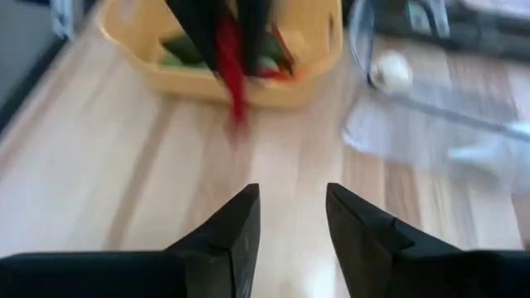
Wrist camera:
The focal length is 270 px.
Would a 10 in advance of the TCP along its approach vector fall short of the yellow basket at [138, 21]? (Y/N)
N.
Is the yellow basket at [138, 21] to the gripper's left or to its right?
Left.
